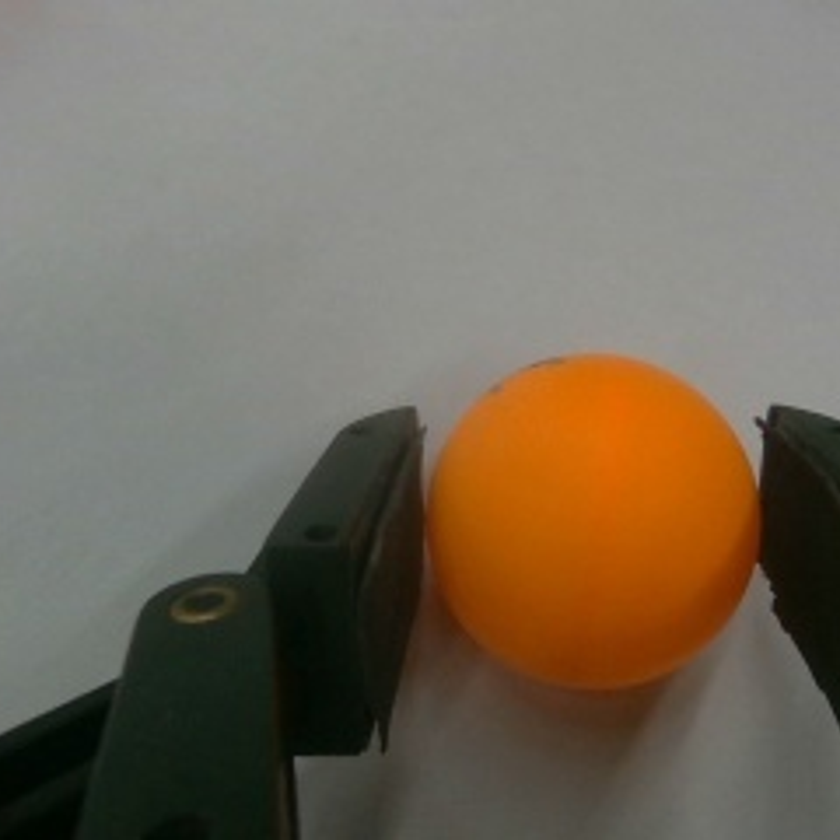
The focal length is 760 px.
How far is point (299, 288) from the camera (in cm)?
13.2
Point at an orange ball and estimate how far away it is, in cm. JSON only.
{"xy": [593, 512], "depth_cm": 7.0}
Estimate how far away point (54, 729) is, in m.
0.061
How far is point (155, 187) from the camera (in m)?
0.138
